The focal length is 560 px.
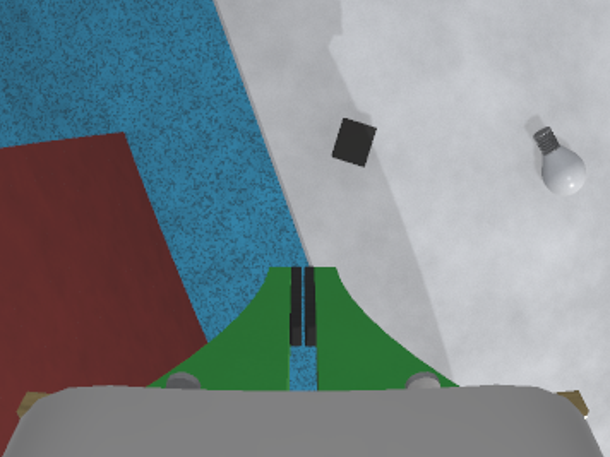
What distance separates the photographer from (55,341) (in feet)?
2.152

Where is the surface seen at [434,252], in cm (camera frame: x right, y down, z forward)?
(7.5, 1.4, 31.8)

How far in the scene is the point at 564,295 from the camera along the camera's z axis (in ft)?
1.069

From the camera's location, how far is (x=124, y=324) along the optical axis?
0.889 metres

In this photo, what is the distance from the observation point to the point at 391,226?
0.315 meters

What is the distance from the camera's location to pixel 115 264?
3.086 ft

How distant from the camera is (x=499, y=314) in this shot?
32.7 cm

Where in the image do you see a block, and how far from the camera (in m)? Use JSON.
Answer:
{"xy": [353, 142], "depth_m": 0.289}

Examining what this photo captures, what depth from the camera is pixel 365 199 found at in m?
0.311

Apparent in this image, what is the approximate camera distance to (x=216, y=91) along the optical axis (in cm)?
121.6

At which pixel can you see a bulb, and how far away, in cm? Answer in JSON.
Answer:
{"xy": [559, 165], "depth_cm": 28.7}
